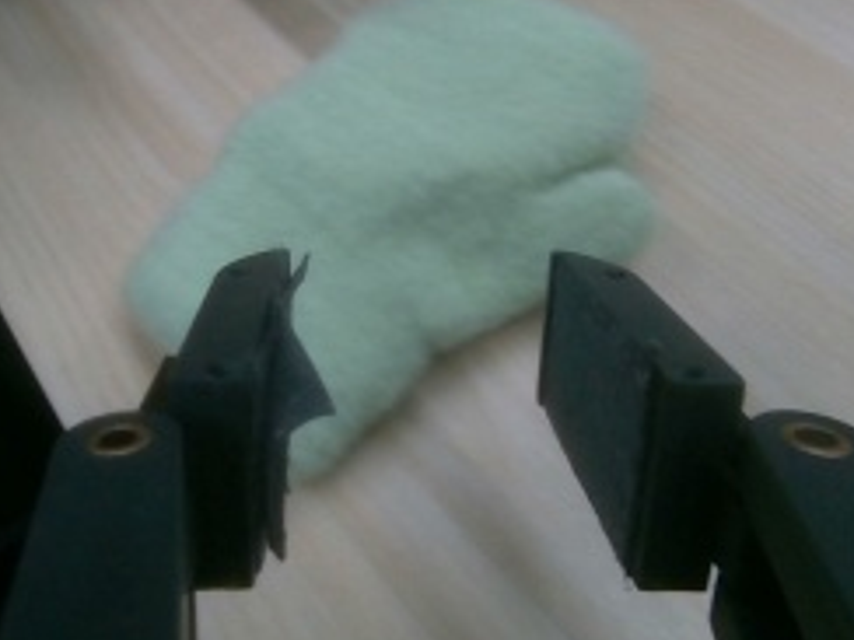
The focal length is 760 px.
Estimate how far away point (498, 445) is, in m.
0.14
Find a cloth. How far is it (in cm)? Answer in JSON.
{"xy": [425, 166], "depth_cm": 14.3}
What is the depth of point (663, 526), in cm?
7.3
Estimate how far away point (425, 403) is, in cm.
14.8
